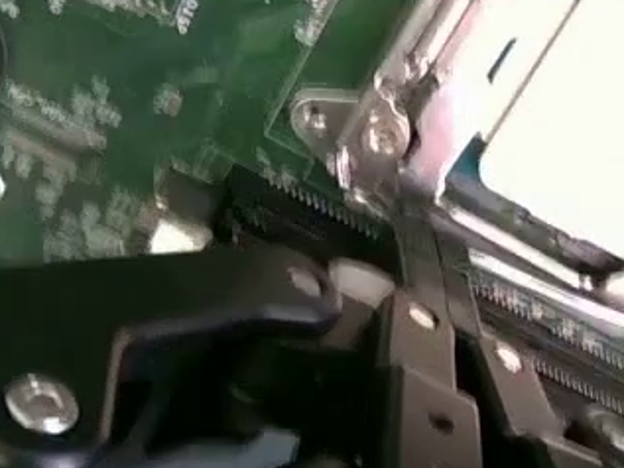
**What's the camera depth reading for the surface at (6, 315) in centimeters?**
8.1 cm

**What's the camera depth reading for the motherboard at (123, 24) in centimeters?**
14.8 cm

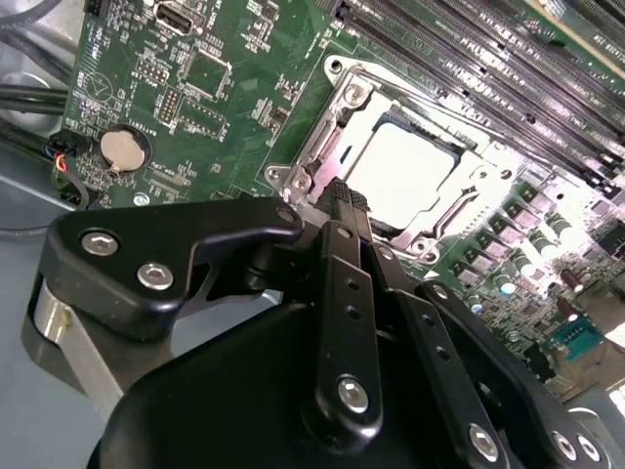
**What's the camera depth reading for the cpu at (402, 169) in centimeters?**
17.3 cm

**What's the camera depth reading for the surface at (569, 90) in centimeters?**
15.9 cm

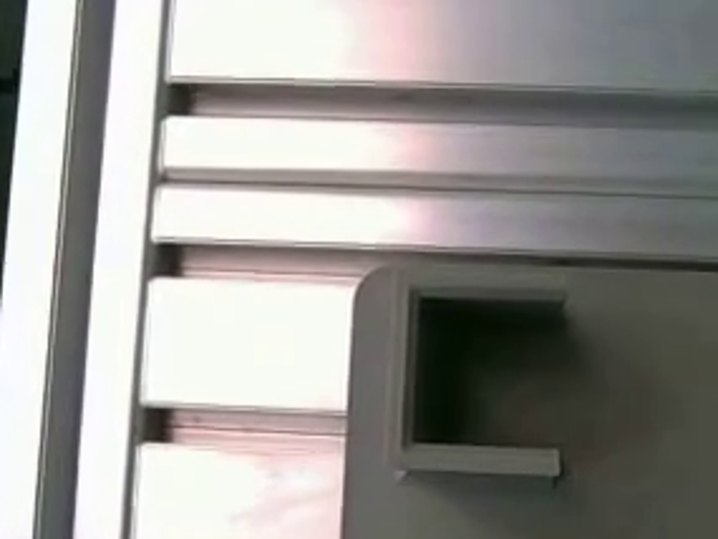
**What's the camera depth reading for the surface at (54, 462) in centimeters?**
24.4 cm

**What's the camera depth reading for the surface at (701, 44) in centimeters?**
23.9 cm

